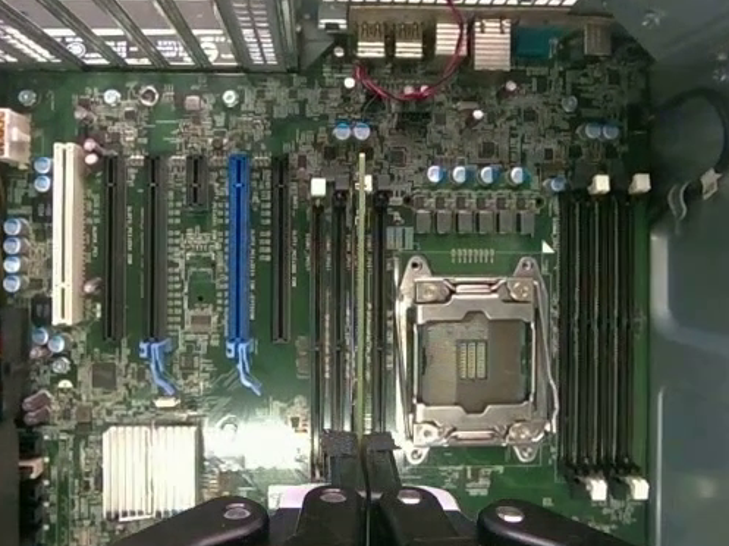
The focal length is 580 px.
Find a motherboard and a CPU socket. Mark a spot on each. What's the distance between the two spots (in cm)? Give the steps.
Motherboard: at (264, 263), depth ≈ 28.9 cm
CPU socket: at (473, 333), depth ≈ 28.9 cm
Offset in the image plane ≈ 11.0 cm
Depth offset = 28.9 - 28.9 = 0.0 cm
Distance = sqrt(offset in the image plane^2 + depth offset^2) = sqrt(11.0^2 + 0.0^2) = 11.0 cm
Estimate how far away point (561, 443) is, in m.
0.289
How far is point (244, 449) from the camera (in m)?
0.287
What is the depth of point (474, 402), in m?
0.288
